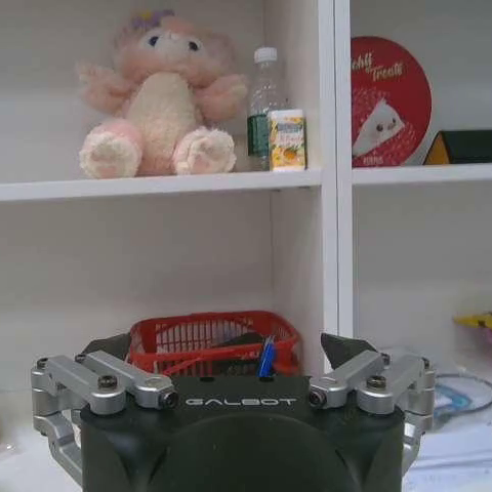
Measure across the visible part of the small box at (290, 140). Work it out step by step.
Actual size ≈ 4.5 cm
Edges: (270, 141), (305, 140)
Apparent size = √((305 - 270)² + (141 - 140)²) = 35 px
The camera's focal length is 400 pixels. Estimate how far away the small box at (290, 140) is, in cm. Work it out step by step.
Distance from the camera = focal length · actual size / apparent size = 400 · 4.5 / 35 = 51.4 cm
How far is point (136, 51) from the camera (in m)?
0.580
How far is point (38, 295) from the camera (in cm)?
69.4
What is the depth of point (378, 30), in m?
0.704
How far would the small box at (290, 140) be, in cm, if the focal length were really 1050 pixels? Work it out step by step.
Distance from the camera = focal length · actual size / apparent size = 1050 · 4.5 / 35 = 135.0 cm
